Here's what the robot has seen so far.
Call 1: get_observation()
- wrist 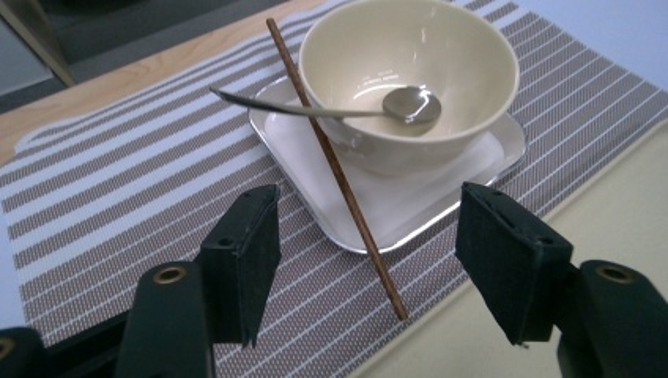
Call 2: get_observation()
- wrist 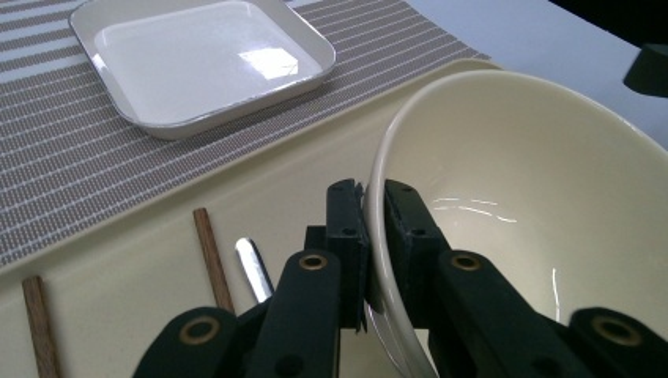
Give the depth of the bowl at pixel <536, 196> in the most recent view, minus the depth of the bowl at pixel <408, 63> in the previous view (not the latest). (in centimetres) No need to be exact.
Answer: -10
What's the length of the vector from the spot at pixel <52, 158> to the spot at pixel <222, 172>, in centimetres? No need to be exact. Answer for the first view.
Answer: 13
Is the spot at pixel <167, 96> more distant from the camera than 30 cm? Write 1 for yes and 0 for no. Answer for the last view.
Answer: 0
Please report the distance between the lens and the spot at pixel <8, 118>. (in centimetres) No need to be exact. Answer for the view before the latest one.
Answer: 29
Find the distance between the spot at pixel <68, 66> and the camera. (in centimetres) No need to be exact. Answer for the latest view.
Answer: 23
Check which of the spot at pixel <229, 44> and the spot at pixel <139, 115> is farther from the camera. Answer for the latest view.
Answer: spot at pixel <229, 44>
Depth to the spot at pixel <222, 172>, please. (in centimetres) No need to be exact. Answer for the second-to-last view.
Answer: 23
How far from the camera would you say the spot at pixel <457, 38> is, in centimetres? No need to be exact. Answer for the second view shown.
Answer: 33
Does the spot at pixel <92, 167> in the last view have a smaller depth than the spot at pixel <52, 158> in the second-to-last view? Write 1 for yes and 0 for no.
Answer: 1
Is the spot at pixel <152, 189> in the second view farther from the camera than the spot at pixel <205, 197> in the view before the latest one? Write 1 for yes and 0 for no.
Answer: 0
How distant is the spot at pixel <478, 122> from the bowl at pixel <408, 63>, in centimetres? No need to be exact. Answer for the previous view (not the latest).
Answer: 7
